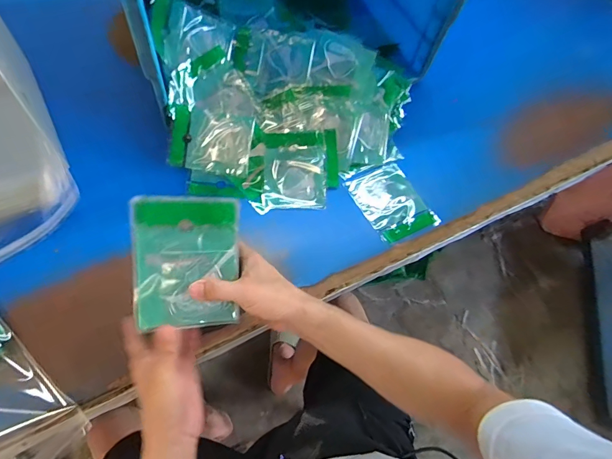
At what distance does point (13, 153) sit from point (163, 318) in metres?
0.834

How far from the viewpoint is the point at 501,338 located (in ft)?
4.269

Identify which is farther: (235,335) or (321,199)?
(321,199)

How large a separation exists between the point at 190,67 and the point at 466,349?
1202 millimetres

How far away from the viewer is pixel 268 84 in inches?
24.84

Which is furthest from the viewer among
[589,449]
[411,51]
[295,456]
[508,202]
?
[411,51]

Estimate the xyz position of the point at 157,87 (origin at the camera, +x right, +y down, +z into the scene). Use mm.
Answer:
(-228, -217, 543)

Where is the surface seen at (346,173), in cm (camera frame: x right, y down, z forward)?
(6.8, -9.7, 63.8)

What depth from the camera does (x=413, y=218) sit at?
0.607 metres

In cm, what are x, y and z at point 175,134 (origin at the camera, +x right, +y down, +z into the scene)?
(-22.1, -16.1, 59.8)

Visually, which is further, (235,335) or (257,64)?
(257,64)

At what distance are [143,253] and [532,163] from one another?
4.161ft

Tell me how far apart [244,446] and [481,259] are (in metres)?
1.107

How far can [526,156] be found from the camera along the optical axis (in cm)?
123.5

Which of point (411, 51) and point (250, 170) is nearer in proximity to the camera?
point (250, 170)

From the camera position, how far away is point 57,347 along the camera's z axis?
446 millimetres

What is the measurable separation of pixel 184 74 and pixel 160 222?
0.323 m

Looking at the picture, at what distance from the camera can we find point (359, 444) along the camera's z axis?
0.570 m

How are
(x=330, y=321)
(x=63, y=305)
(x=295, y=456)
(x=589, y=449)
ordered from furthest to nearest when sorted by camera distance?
1. (x=295, y=456)
2. (x=63, y=305)
3. (x=330, y=321)
4. (x=589, y=449)

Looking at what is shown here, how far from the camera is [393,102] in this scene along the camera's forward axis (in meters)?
0.709

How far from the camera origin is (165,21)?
56.4 cm

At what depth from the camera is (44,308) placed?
461 millimetres

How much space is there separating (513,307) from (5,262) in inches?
59.44
